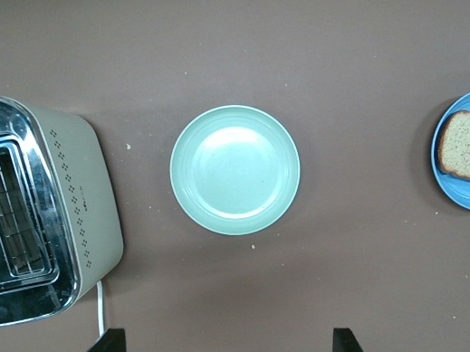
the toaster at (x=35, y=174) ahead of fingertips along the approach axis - 21 centimeters
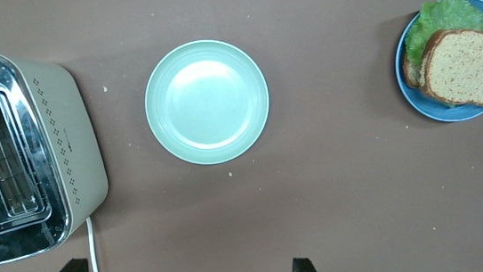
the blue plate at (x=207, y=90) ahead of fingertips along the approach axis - 41 centimeters
